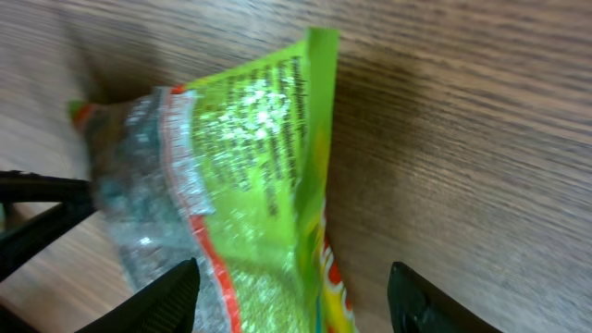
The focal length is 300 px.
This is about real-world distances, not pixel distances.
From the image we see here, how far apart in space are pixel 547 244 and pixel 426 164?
0.05m

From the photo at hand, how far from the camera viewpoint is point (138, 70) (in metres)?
0.15

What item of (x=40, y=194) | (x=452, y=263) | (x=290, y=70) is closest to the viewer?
(x=290, y=70)

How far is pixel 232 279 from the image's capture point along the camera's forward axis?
13.0 centimetres

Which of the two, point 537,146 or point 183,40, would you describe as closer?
point 537,146

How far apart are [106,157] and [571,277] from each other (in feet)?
0.64

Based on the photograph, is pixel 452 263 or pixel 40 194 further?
pixel 40 194

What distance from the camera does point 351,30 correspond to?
105 mm

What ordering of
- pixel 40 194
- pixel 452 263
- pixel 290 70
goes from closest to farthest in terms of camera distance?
pixel 290 70, pixel 452 263, pixel 40 194

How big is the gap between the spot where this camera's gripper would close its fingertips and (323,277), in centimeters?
3.8

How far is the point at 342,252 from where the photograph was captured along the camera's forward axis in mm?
137

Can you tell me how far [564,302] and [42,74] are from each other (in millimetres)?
280

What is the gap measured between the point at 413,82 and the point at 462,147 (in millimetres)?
28

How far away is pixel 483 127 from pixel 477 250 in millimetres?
48

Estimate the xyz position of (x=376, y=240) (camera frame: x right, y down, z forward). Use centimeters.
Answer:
(3.6, 3.2, 12.9)

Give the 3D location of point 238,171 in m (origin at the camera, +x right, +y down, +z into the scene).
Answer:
(-0.020, 0.002, 0.108)

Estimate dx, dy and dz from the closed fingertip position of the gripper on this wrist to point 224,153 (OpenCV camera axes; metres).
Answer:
(-0.025, -0.039, 0.013)

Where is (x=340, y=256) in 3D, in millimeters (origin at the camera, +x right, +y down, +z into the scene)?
(22, 42, 139)

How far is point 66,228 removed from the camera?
0.16 meters

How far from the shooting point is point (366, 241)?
0.13 m

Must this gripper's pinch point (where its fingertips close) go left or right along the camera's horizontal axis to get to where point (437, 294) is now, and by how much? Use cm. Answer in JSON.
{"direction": "right", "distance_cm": 3.4}

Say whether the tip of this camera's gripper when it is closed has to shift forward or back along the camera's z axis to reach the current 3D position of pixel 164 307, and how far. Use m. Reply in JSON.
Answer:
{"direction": "back", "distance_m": 0.024}

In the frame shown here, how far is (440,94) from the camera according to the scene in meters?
0.10

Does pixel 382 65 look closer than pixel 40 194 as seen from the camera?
Yes

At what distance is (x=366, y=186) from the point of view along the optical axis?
0.12m

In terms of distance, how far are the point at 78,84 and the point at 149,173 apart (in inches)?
3.48

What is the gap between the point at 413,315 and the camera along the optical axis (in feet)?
0.25
